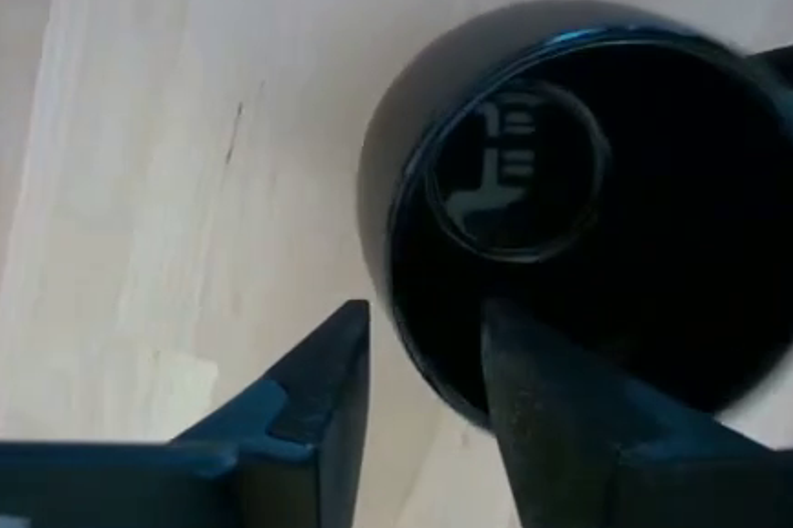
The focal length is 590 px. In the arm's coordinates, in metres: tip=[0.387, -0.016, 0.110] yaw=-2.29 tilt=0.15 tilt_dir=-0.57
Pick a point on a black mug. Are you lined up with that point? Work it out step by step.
Black mug: at (603, 212)
Where the gripper would land: (404, 208)
Error right in the image ≈ 0.056 m
Error up in the image ≈ 0.008 m
Image right, in the arm's axes = (cos(yaw), sin(yaw)) = (cos(-2.29), sin(-2.29)) = (-0.659, -0.752)
Image up, in the arm's axes = (-sin(yaw), cos(yaw)) = (0.752, -0.659)
Move = error right × image right + error up × image up = 0.056 × (-0.659, -0.752) + 0.008 × (0.752, -0.659) = (-0.031, -0.047) m
Target = tip + move = (0.387, -0.016) + (-0.031, -0.047) = (0.356, -0.063) m
Length of the move = √((-0.031)² + (-0.047)²) = 0.056 m
Lined up (within 0.02 m)? 0.056 ≥ 0.02, so no
